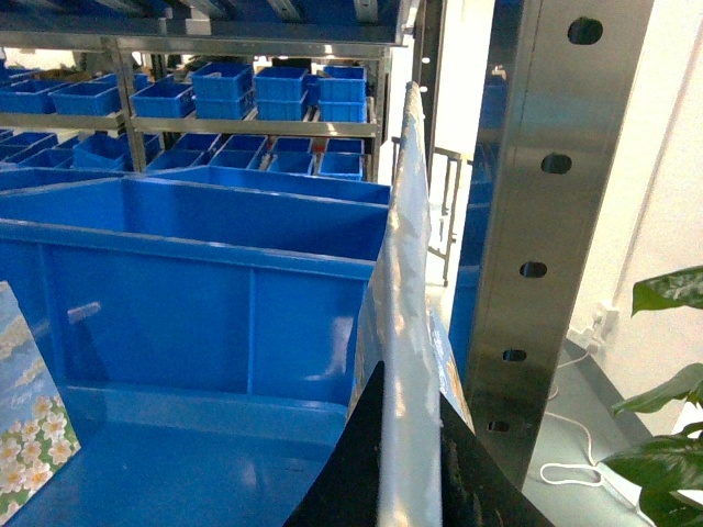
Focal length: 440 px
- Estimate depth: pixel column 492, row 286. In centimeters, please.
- 21.3cm.
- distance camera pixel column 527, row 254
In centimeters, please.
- 20.5cm.
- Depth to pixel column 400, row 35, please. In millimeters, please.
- 808mm.
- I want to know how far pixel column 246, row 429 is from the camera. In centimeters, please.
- 41.0cm.
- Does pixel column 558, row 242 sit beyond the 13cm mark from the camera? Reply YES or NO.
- YES.
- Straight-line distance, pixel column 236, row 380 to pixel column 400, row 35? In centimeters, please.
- 69.2cm.
